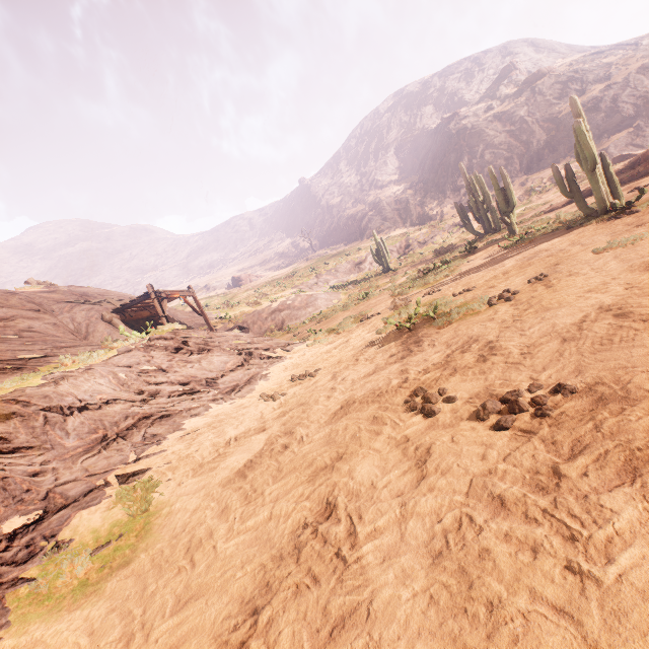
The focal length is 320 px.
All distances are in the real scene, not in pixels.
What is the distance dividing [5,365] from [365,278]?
2868 centimetres

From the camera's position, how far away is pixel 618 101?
3894 cm

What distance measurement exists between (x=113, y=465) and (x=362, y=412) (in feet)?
12.3

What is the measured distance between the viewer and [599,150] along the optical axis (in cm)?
3628

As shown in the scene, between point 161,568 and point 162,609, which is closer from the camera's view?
point 162,609

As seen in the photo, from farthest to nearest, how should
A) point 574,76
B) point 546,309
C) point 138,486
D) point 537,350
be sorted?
point 574,76
point 546,309
point 138,486
point 537,350

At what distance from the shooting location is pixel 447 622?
1.63m

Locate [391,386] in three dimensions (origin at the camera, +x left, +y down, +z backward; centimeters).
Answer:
(-100, 93, -483)

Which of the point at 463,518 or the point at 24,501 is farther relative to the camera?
the point at 24,501

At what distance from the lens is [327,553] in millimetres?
2355

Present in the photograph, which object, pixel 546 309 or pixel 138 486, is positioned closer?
pixel 138 486

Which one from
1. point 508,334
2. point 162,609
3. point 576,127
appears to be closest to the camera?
point 162,609

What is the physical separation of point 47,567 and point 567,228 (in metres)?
14.9

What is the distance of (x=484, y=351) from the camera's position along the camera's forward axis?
15.1 ft

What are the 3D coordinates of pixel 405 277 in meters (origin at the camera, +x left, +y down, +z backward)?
(-5.04, -2.95, -20.30)

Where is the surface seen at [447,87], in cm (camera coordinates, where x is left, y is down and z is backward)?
(-2933, -5637, -7725)

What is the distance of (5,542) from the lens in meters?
3.53

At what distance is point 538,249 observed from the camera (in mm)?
10039

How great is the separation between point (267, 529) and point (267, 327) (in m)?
19.3

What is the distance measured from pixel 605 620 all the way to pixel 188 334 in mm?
10260

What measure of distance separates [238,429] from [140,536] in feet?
7.01

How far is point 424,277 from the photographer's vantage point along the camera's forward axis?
16016mm

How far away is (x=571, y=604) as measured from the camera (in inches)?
58.0
